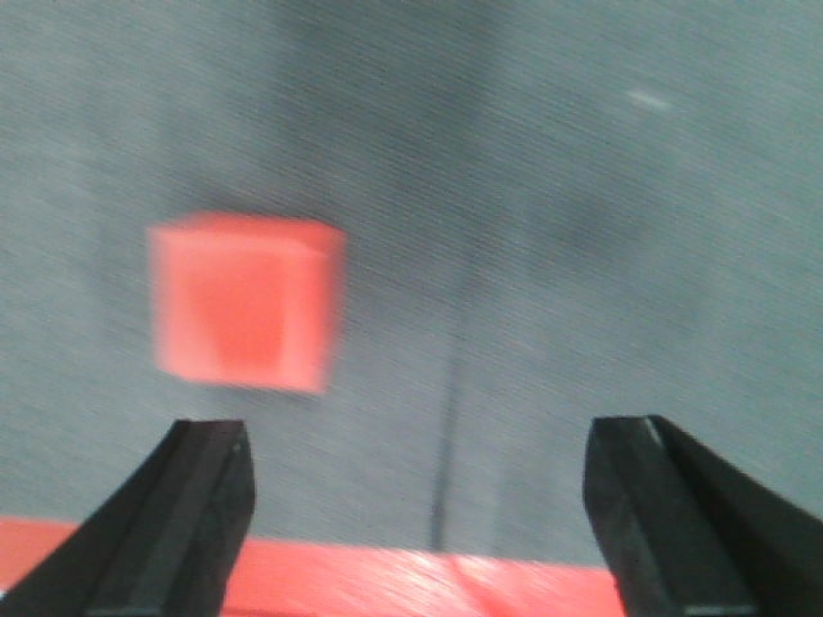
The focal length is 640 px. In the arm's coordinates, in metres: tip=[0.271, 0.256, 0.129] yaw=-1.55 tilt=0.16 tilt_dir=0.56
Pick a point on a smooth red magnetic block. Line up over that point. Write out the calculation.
Smooth red magnetic block: pixel (247, 286)
Going straight down, the gripper lands at: (424, 345)
Offset right in the picture ≈ -0.039 m
Offset up in the picture ≈ 0.024 m
Picture right, in the arm's axes = (cos(yaw), sin(yaw)) = (cos(-1.55), sin(-1.55)) = (0.021, -1.000)
Picture up, in the arm's axes = (-sin(yaw), cos(yaw)) = (1.000, 0.021)
Move = offset right * picture right + offset up * picture up = -0.039 * (0.021, -1.000) + 0.024 * (1.000, 0.021) = (0.023, 0.040) m
Goal = tip + move = (0.271, 0.256) + (0.023, 0.040) = (0.294, 0.296) m
Distance to move = sqrt(0.023^2 + 0.040^2) = 0.046 m
Lined up already (within 0.02 m)? 0.046 >= 0.02, so no
